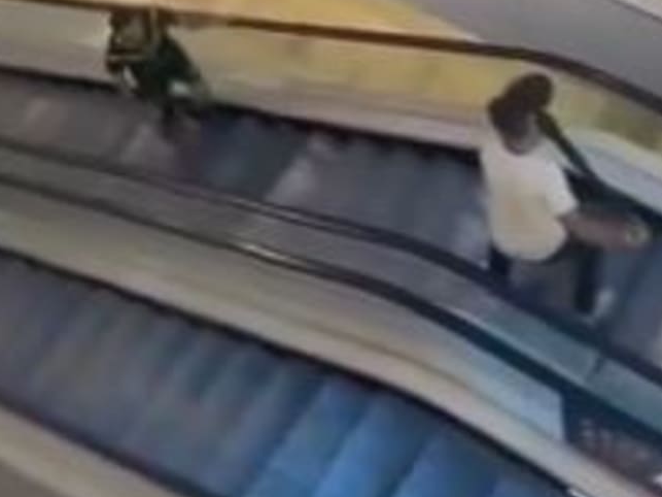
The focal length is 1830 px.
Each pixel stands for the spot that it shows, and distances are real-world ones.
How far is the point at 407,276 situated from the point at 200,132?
1782 mm

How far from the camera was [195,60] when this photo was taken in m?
6.79

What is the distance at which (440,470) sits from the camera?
5440 millimetres

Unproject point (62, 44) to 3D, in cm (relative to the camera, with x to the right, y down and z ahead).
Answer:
(-110, -84, 754)

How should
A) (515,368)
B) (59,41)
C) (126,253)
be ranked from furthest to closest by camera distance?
(59,41)
(126,253)
(515,368)

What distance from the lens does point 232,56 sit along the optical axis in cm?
670

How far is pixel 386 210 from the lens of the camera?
610 cm

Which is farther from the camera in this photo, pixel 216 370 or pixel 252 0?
pixel 252 0

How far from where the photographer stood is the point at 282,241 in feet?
18.5

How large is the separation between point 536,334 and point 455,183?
0.94m

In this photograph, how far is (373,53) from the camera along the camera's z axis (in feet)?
20.2

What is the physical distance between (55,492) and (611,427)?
68.7 inches

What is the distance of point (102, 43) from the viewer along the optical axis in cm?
733

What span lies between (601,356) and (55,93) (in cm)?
324

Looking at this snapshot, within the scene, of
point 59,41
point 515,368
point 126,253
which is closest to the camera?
point 515,368

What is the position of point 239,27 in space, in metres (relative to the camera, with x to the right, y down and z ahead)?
(-0.33, -0.79, 6.57)

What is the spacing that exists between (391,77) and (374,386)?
3.68ft

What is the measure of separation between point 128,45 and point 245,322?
142cm

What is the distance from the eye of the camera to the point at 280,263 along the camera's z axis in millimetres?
5459

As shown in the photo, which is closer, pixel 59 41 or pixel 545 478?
pixel 545 478

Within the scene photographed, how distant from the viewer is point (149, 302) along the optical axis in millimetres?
6186

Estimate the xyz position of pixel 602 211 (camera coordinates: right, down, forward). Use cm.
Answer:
(78, -10, 523)

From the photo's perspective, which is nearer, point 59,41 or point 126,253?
point 126,253
